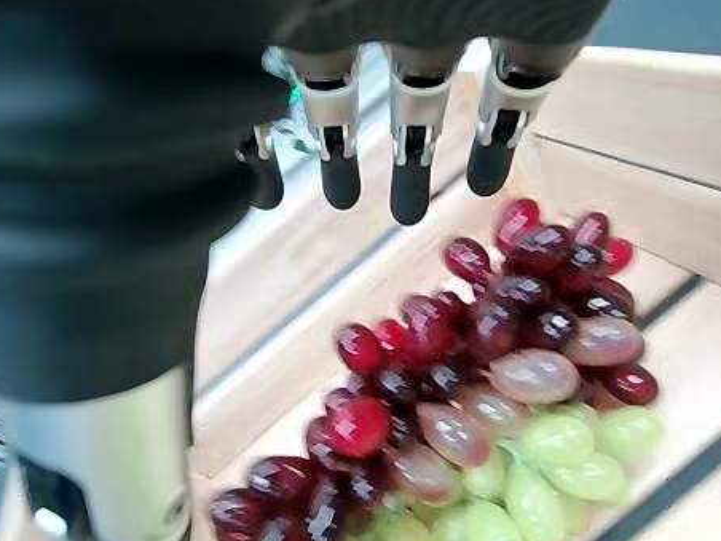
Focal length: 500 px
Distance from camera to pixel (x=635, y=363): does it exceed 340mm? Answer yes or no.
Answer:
No.
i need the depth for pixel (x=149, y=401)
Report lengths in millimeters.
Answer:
About 63mm.
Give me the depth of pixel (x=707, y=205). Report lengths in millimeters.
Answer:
About 232mm.
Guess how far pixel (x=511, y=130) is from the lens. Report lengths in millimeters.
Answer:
About 154mm.
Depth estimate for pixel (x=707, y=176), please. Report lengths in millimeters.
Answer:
About 224mm.
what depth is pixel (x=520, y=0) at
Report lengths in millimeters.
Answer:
About 78mm.
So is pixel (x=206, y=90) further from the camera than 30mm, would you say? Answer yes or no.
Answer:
Yes.
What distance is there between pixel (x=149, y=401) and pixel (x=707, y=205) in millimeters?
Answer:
About 249mm.
